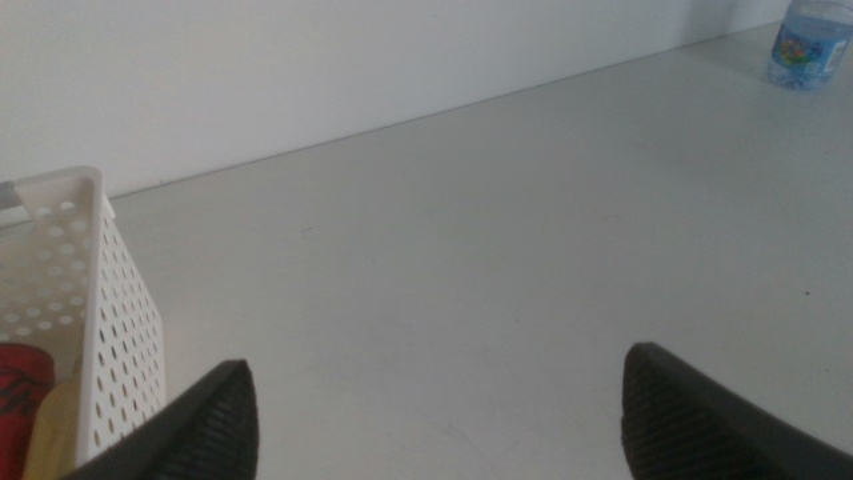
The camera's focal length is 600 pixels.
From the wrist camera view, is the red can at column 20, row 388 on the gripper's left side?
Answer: Yes
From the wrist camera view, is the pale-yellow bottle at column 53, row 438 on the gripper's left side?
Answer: Yes
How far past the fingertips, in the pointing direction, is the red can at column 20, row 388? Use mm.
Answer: Estimated 221 millimeters.
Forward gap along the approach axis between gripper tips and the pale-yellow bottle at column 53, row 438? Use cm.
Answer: 18.3 centimeters along the approach axis.
